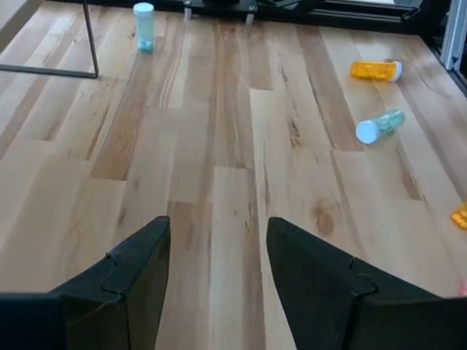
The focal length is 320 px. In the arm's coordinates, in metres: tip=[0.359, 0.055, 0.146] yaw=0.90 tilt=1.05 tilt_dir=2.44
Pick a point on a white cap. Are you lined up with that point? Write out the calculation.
White cap: at (367, 127)
Spot straight below the gripper: (198, 343)
Gap right in the picture ≈ 0.197 m
Gap up in the picture ≈ 0.224 m
Picture right, in the arm's axes = (cos(yaw), sin(yaw)) = (cos(0.90), sin(0.90)) = (0.622, 0.783)
Picture up, in the arm's axes = (-sin(yaw), cos(yaw)) = (-0.783, 0.622)
Move = gap right · picture right + gap up · picture up = 0.197 · (0.622, 0.783) + 0.224 · (-0.783, 0.622) = (-0.053, 0.294) m
Goal = tip + move = (0.359, 0.055) + (-0.053, 0.294) = (0.306, 0.349) m
Length of the move = √((-0.053)² + 0.294²) = 0.299 m
Lined up (within 0.02 m)? 0.299 ≥ 0.02, so no
